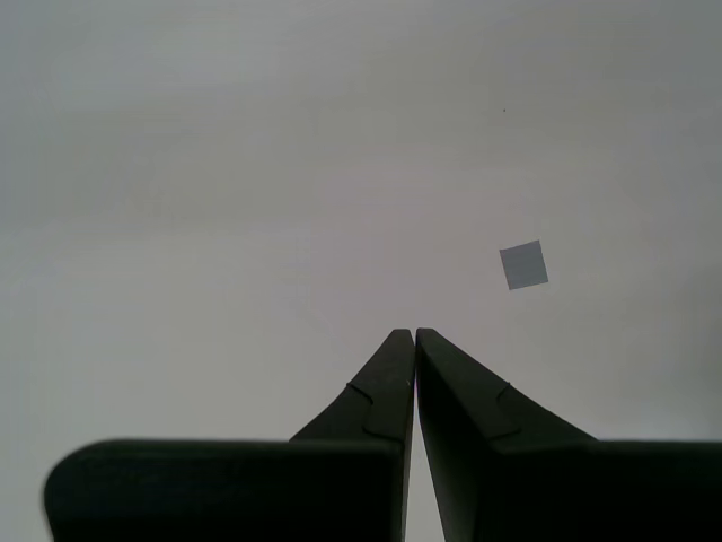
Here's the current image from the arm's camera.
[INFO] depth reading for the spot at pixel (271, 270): 24.7 cm
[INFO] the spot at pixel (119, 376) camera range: 24.3 cm
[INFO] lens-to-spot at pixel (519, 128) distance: 24.9 cm
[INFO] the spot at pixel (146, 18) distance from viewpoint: 25.6 cm
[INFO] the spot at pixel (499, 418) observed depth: 6.2 cm
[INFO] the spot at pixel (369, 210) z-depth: 24.8 cm
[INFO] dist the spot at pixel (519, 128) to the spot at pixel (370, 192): 9.2 cm
